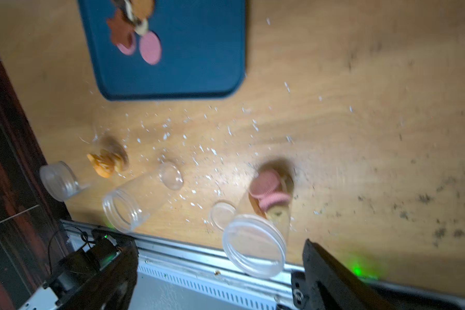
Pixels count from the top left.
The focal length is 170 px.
Is the claw hovering to the right of the lid at (x=254, y=244)? Yes or no?

No

To reach the lid at (x=254, y=244) in this image, which way should the blue tray at (x=198, y=28) go vertically?

Down

Which way along the left-right axis of the frame is the blue tray at (x=198, y=28) from the hand?

Left

Would the gripper's fingertips be past the lid at (x=254, y=244) after a 4 cm push forward? Yes or no?

No

Does 9.3 cm of forward motion undershoot the blue tray at (x=198, y=28), in terms of where the gripper's fingertips end up? Yes or no?

Yes

